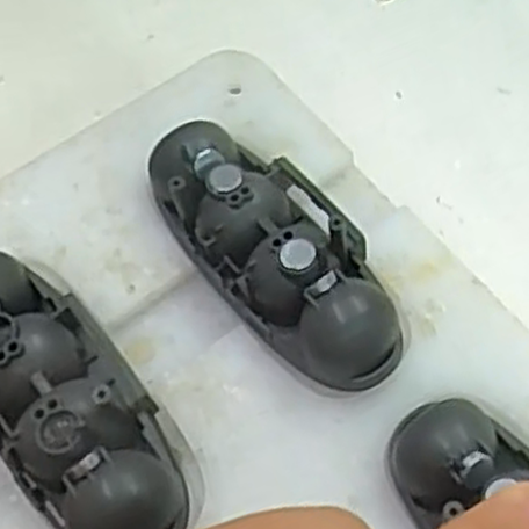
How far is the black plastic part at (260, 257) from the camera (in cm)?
16.1
